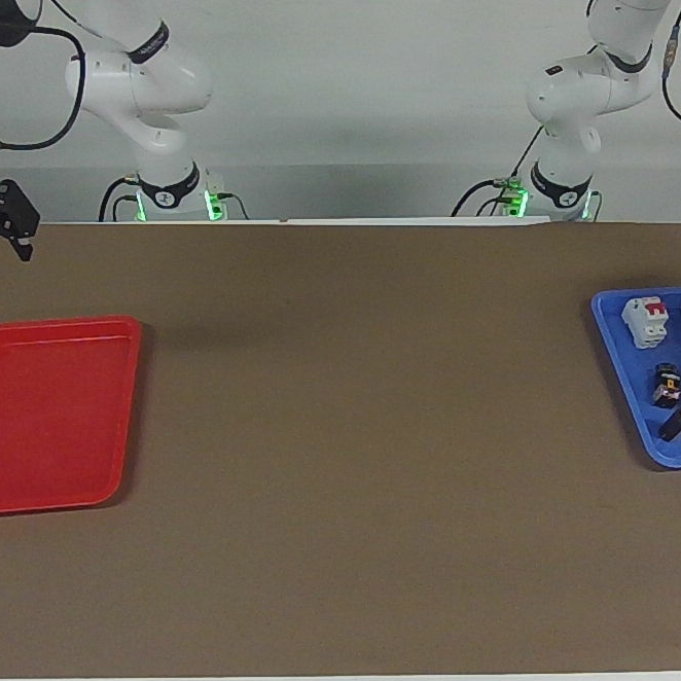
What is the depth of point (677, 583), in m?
0.854
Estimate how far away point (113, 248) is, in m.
1.205
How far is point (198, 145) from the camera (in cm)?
182.8
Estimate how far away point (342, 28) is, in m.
1.553
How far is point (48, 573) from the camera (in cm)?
84.5
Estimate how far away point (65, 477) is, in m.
0.922
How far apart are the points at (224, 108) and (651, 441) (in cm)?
137.8
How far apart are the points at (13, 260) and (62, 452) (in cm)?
44.1
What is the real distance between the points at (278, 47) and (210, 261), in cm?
72.5
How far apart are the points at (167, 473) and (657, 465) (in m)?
0.730
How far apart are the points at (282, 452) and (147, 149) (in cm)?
64.4
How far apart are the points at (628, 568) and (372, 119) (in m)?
1.351
